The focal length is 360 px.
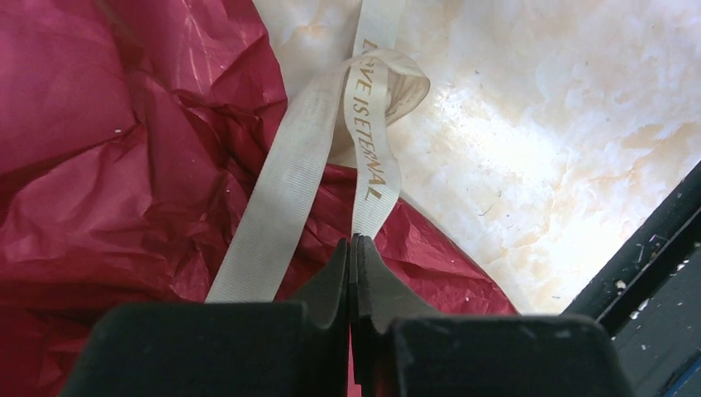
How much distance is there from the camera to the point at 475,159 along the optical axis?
230 mm

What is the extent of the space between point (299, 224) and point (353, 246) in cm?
2.9

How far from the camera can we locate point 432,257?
0.585ft

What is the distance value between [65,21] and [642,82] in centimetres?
29.9

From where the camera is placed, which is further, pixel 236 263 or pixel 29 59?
pixel 236 263

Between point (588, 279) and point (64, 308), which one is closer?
point (64, 308)

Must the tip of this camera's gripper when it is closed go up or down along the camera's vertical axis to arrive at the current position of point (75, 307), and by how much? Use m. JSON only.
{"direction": "down", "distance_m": 0.019}

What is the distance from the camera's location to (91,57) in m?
0.099

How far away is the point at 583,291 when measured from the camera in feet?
0.818

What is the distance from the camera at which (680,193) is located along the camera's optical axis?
0.245 meters

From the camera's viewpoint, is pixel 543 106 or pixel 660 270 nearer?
pixel 543 106

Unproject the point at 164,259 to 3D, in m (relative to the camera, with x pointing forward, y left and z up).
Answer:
(0.127, 0.069, -0.022)

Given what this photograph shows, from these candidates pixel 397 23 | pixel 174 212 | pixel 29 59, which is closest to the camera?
pixel 29 59

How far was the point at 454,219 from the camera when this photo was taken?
0.234m

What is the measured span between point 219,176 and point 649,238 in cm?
28.6

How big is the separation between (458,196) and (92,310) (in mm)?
198

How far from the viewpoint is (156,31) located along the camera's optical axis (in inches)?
5.88

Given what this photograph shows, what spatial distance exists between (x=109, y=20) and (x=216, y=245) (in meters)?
0.081

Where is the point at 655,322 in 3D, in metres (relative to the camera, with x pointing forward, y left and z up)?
(0.251, -0.212, -0.088)

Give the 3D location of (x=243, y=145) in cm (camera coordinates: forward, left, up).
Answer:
(16.8, 5.3, 2.5)

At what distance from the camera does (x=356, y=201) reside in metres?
0.152

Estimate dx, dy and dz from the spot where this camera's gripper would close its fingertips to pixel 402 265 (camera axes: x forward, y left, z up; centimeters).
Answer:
(3.2, -2.4, -1.4)

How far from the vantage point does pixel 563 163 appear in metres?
0.234

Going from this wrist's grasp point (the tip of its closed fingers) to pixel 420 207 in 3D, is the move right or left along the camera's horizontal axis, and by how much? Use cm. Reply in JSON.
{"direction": "right", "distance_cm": 4.1}

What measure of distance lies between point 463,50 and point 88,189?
0.675ft

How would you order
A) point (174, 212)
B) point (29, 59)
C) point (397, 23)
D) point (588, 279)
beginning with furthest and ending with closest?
1. point (588, 279)
2. point (397, 23)
3. point (174, 212)
4. point (29, 59)

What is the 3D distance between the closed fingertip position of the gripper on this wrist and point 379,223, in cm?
1.4
